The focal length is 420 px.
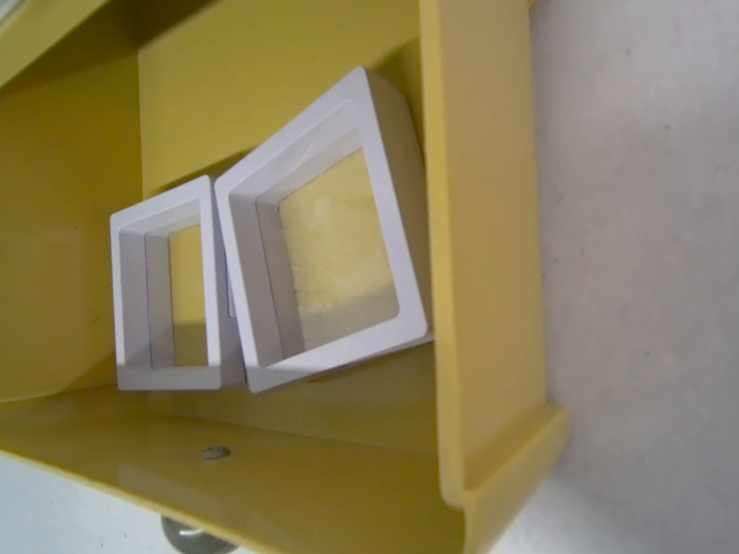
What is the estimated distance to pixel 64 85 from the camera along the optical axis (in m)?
0.207

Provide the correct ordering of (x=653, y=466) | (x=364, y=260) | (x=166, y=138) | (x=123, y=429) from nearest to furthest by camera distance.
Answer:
(x=653, y=466) < (x=364, y=260) < (x=123, y=429) < (x=166, y=138)

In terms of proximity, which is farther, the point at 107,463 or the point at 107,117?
the point at 107,117

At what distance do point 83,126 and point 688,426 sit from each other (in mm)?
250

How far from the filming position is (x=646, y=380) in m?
0.089

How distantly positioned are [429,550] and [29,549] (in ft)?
1.096

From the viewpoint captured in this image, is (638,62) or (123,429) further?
(123,429)

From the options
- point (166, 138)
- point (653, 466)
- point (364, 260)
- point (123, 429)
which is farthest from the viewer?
point (166, 138)

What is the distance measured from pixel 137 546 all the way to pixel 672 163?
26.6 centimetres

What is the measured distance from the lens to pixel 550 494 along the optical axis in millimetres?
100

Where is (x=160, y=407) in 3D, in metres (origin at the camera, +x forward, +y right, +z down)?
(0.206, -0.092, 0.056)

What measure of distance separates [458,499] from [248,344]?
101 millimetres

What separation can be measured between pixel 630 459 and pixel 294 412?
11.0 centimetres

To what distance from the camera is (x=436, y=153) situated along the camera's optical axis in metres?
0.065

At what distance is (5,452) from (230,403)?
0.073m

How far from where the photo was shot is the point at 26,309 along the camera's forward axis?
19.8 cm

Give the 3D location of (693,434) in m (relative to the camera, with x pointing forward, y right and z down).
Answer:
(0.082, 0.072, 0.033)

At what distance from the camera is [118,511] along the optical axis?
0.232 metres

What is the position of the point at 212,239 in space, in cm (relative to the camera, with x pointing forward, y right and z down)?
(16.5, -5.5, -1.2)

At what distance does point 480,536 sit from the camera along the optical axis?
6.3 cm

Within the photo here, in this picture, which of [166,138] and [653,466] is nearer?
[653,466]

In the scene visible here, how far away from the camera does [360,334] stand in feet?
0.393

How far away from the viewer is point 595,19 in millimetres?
102
